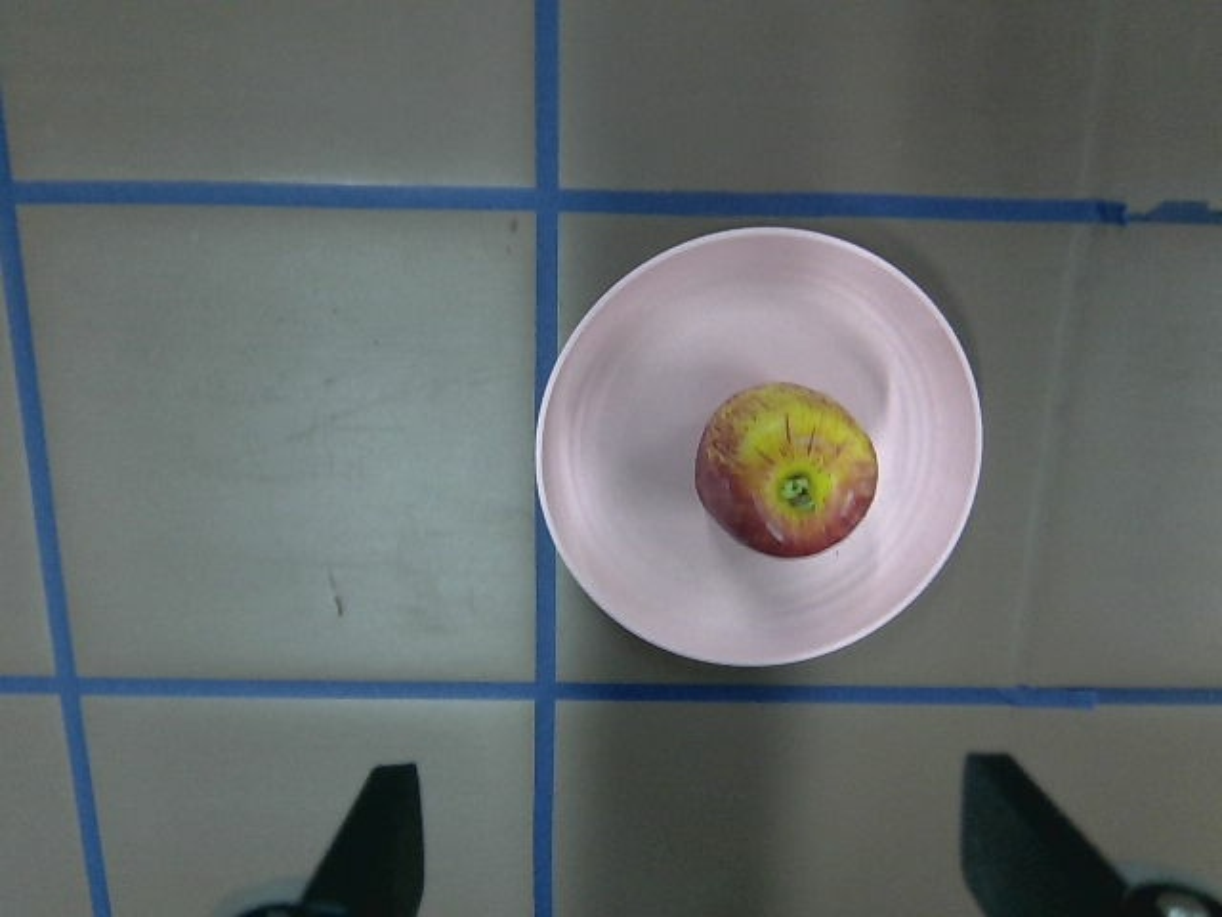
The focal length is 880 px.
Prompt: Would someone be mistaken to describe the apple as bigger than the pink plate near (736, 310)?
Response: yes

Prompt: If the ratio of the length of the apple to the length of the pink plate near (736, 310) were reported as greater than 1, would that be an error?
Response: yes

